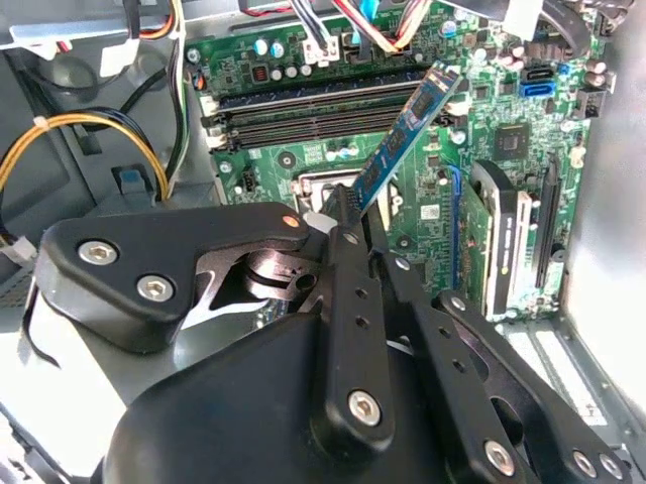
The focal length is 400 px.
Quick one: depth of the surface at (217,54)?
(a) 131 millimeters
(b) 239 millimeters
(b)
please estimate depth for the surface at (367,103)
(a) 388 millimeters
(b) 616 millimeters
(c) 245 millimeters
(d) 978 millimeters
(c)
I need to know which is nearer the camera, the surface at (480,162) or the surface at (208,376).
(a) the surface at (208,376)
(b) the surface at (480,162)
(a)
